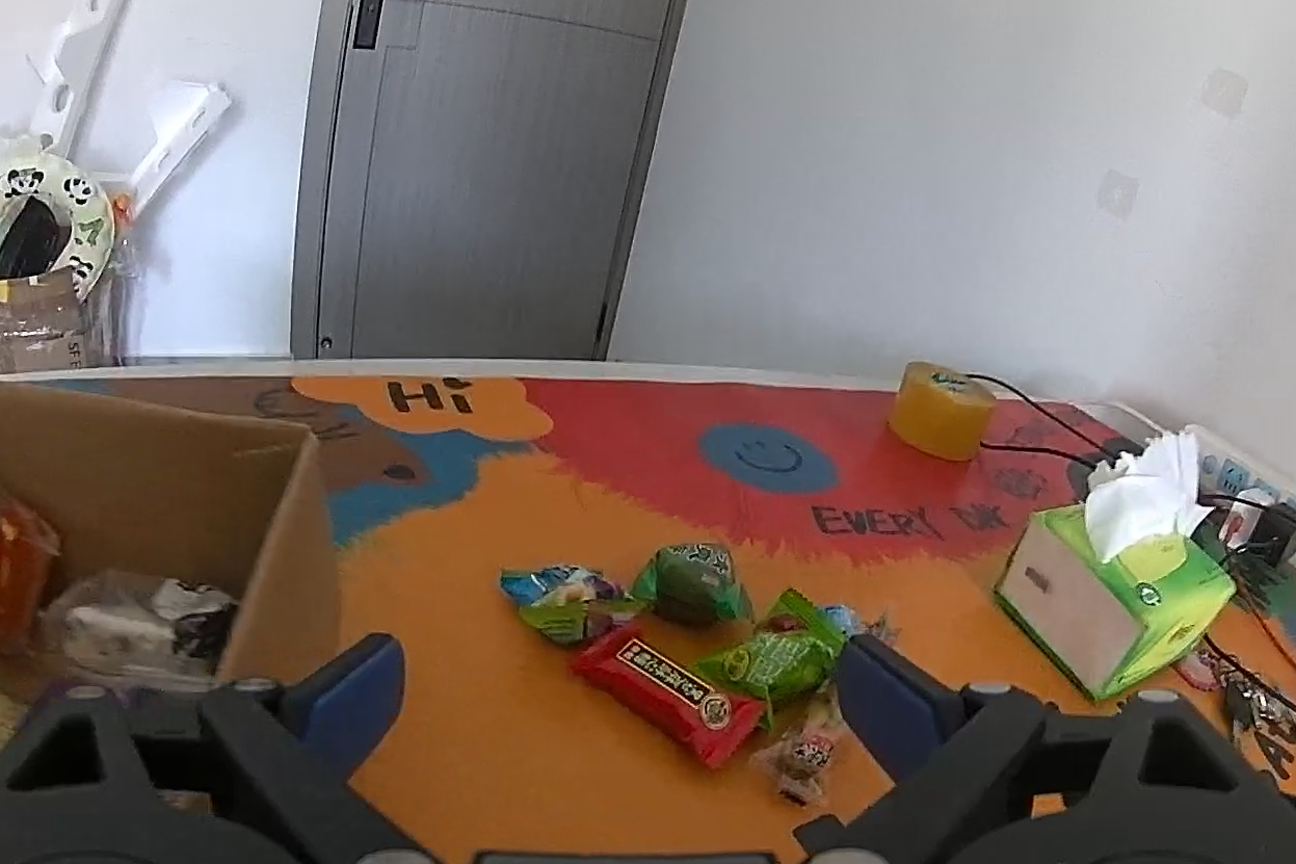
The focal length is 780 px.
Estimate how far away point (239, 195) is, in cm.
155.2
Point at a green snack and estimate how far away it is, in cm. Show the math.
Position in the image: (691, 584)
Edge pixels: (680, 544), (695, 625)
Apparent span = sqrt((695 - 680)**2 + (625 - 544)**2) = 82 px
True span ~ 3.4 cm
Depth = focal length * true span / apparent span = 780 * 3.4 / 82 = 32.3 cm
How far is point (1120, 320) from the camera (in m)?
0.771
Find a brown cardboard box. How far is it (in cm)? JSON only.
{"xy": [137, 486], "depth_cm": 21.7}
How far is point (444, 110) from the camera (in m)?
1.653
